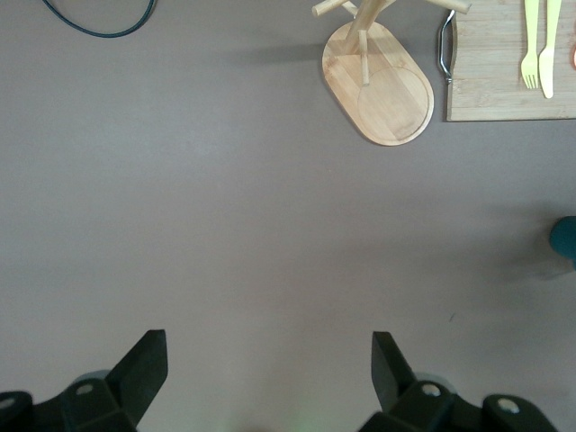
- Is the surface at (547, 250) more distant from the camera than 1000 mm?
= No.
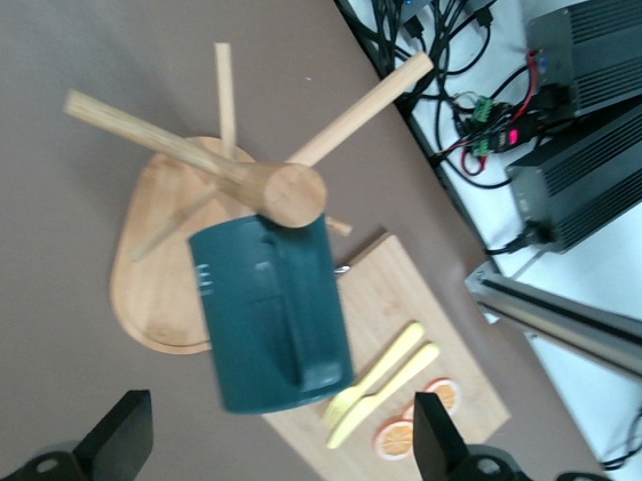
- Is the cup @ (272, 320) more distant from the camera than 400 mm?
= No.
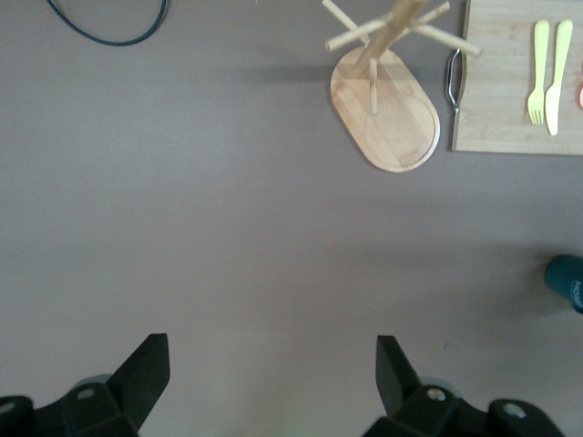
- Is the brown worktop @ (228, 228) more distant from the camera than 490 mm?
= Yes.
